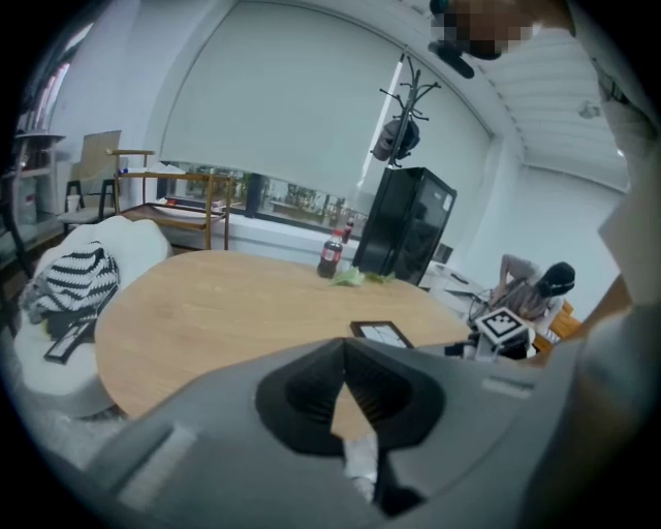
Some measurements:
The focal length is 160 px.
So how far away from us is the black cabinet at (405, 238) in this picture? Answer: Roughly 0.861m from the viewpoint.
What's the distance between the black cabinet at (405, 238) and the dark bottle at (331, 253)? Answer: approx 0.593m
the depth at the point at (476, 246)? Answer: About 1.706m from the camera.
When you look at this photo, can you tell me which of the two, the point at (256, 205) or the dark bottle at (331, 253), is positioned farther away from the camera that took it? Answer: The point at (256, 205) is the more distant one.
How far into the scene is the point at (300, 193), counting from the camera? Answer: The point at (300, 193) sits about 1.218m away.
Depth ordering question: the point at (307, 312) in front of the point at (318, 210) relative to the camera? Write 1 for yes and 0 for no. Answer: 1
